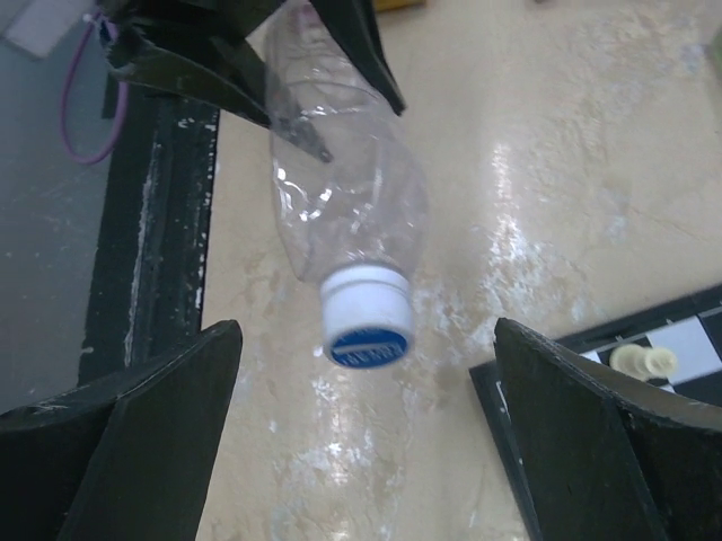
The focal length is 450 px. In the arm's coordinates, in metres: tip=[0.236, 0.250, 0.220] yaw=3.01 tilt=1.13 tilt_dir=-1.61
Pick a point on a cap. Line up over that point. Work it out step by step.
Cap: at (364, 298)
Spot straight below the gripper: (365, 330)
Gap right in the image ≈ 0.003 m
Gap up in the image ≈ 0.008 m
Image right, in the arm's axes = (cos(yaw), sin(yaw)) = (cos(3.01), sin(3.01)) = (-0.991, 0.131)
Image up, in the arm's axes = (-sin(yaw), cos(yaw)) = (-0.131, -0.991)
Move = gap right × image right + gap up × image up = 0.003 × (-0.991, 0.131) + 0.008 × (-0.131, -0.991) = (-0.004, -0.008) m
Goal = tip + move = (0.236, 0.250) + (-0.004, -0.008) = (0.232, 0.242) m
Distance to move = √((-0.004)² + (-0.008)²) = 0.009 m
Lined up before moving (within 0.02 m)? 0.009 < 0.02, so yes
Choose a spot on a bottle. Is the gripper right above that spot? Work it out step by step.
Bottle: at (352, 205)
Spot straight below the gripper: (365, 330)
Gap right in the image ≈ -0.004 m
Gap up in the image ≈ 0.042 m
Image right, in the arm's axes = (cos(yaw), sin(yaw)) = (cos(3.01), sin(3.01)) = (-0.991, 0.131)
Image up, in the arm's axes = (-sin(yaw), cos(yaw)) = (-0.131, -0.991)
Move = gap right × image right + gap up × image up = -0.004 × (-0.991, 0.131) + 0.042 × (-0.131, -0.991) = (-0.002, -0.042) m
Goal = tip + move = (0.236, 0.250) + (-0.002, -0.042) = (0.234, 0.208) m
Distance to move = √((-0.002)² + (-0.042)²) = 0.042 m
Lined up (within 0.02 m)? 0.042 ≥ 0.02, so no
